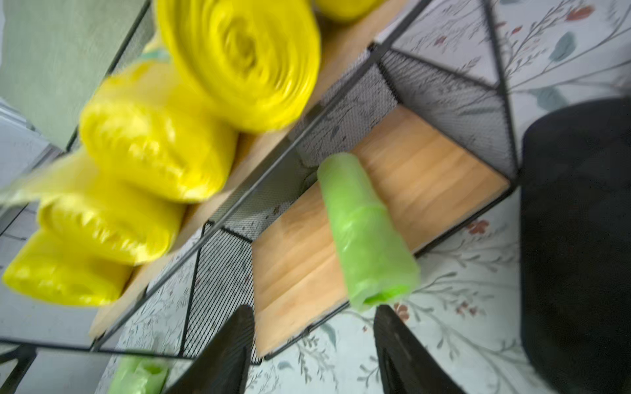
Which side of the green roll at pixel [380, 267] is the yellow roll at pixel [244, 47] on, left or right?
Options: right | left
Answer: left
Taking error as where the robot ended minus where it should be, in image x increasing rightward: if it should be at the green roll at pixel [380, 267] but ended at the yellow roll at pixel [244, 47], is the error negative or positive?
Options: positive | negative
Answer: negative
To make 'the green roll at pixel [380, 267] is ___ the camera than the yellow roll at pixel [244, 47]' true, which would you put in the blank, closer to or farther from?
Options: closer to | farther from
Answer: farther from
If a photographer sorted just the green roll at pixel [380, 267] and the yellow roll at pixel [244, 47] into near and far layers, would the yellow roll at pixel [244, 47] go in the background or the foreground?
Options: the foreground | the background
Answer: the foreground
